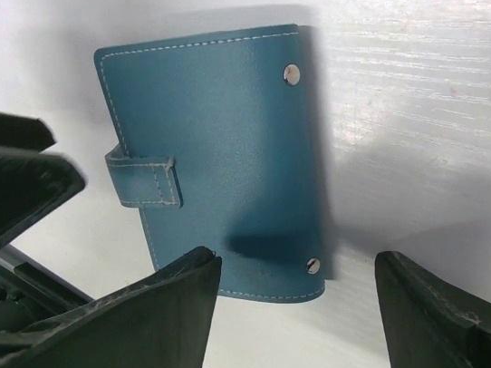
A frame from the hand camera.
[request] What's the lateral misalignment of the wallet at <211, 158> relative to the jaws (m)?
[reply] Probably 0.032 m to the left.
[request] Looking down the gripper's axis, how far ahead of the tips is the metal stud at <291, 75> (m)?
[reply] 0.034 m.
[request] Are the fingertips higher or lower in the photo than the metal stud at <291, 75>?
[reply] In the photo, the fingertips appear lower than the metal stud at <291, 75>.
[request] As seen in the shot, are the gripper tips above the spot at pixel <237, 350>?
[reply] Yes.
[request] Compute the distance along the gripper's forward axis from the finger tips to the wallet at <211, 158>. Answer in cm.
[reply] Approximately 2.8 cm.
